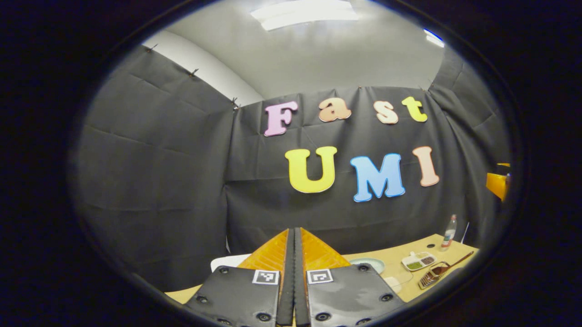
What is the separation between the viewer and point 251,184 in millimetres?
1024

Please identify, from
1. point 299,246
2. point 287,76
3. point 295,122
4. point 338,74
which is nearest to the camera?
point 299,246

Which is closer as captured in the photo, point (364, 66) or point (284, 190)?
point (284, 190)

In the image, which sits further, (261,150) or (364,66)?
(364,66)

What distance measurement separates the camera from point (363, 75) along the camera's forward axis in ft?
6.08

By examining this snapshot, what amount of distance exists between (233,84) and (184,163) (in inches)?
83.11

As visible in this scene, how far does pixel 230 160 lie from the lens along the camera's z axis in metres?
1.16

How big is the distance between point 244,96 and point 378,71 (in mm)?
2491

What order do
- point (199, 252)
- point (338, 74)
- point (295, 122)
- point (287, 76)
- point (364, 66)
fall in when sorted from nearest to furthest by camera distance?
point (199, 252) < point (295, 122) < point (364, 66) < point (338, 74) < point (287, 76)

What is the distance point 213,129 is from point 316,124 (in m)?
0.83

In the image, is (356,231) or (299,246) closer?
(299,246)

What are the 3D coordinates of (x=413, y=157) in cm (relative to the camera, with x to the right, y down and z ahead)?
(79.6, -5.1, 69.7)

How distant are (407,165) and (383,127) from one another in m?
0.34

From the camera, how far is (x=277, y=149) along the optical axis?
41.48 inches

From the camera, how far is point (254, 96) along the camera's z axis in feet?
8.75

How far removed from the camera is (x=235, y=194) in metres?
1.03

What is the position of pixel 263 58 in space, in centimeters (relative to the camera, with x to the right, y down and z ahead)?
(-46.1, -201.0, 176.2)

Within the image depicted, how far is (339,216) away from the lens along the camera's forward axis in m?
0.78

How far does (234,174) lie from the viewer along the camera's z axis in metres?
1.10

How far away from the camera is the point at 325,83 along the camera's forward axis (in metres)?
2.30

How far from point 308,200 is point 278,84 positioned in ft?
8.63

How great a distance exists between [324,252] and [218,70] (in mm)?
2732

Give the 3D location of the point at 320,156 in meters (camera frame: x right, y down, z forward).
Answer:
(0.190, -0.058, 0.932)
